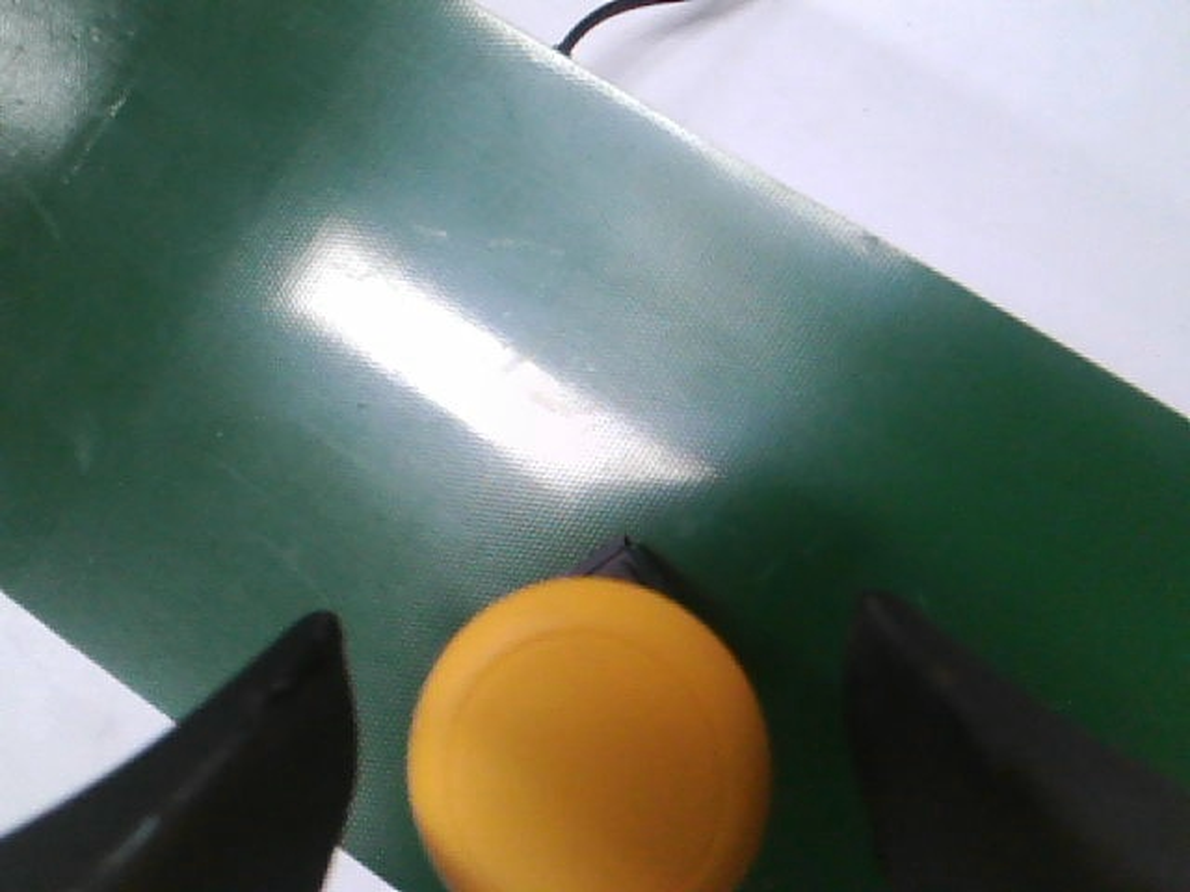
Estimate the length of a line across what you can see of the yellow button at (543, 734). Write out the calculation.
True size ≈ 3.6 cm
Endpoints: (411, 734), (765, 734)
Size in pixels = 765 − 411 = 354 px
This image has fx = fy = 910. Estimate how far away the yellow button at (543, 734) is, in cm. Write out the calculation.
Depth = focal length × true size / size in pixels = 910 × 3.6 / 354 = 9.3 cm
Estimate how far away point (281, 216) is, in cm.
18.0
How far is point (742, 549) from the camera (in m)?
0.17
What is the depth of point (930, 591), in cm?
16.2
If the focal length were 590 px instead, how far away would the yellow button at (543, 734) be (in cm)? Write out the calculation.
Depth = focal length × true size / size in pixels = 590 × 3.6 / 354 = 6.0 cm
